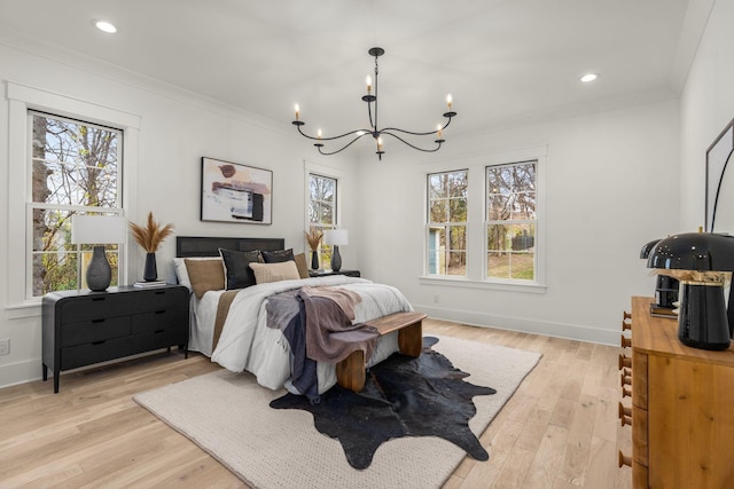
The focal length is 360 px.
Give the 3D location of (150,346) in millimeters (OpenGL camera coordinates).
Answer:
(-1890, -892, -3186)

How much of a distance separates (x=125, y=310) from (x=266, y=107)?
2.63 m

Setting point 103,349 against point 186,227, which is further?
point 186,227

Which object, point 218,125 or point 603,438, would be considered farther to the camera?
point 218,125

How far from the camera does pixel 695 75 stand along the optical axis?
2.88m

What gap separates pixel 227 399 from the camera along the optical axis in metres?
2.59

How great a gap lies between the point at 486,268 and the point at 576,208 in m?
1.31

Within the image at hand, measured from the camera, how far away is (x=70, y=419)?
230 cm

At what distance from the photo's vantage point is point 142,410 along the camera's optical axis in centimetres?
243

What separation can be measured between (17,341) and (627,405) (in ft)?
15.1

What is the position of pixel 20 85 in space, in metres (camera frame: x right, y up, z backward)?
(-2.72, 1.25, -2.86)

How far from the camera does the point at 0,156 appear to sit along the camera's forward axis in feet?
9.12

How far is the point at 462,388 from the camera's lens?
109 inches

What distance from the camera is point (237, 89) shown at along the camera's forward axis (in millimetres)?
3803

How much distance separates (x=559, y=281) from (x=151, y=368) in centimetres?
439

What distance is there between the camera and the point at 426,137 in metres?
5.30

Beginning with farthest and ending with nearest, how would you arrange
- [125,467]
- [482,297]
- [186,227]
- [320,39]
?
1. [482,297]
2. [186,227]
3. [320,39]
4. [125,467]

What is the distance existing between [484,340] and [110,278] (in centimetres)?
375

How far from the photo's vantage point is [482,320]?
4.90 m

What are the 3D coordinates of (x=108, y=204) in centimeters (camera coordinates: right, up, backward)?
(-244, 38, -343)

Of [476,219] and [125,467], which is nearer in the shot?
[125,467]

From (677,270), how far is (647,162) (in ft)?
11.2

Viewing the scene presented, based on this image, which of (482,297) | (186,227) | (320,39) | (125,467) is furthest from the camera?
(482,297)
